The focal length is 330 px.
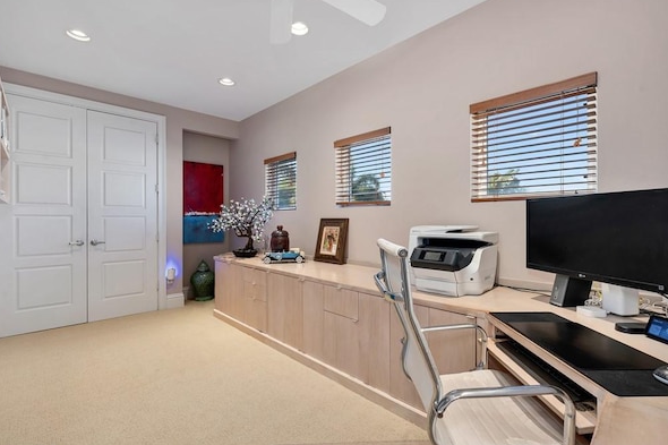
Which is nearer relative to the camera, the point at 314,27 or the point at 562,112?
the point at 562,112

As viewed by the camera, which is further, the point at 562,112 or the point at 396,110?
the point at 396,110

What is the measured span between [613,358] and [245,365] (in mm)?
2513

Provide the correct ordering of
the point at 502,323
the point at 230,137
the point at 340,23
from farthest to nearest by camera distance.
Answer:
1. the point at 230,137
2. the point at 340,23
3. the point at 502,323

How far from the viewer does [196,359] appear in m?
2.87

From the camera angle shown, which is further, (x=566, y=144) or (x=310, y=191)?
(x=310, y=191)

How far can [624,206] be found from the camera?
4.41 ft

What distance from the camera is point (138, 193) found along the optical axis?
425cm

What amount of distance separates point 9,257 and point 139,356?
1.86m

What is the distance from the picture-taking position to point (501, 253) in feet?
7.01

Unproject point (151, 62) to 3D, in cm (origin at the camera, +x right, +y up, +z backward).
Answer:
(-176, 154, -319)

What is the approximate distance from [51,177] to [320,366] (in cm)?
355

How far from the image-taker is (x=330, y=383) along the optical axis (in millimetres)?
2434

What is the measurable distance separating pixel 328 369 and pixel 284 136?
2.79m

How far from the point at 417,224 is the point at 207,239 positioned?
3.57 metres

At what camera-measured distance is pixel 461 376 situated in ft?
4.84

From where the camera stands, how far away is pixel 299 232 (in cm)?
392

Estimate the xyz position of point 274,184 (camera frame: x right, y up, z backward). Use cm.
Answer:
(-79, 51, -438)

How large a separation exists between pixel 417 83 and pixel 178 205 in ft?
11.7

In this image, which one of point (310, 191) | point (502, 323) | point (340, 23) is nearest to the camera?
point (502, 323)

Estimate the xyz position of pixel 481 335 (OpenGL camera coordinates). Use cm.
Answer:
(74, -57, -162)

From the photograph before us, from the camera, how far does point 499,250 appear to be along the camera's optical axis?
84.3 inches

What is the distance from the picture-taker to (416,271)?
2.03m
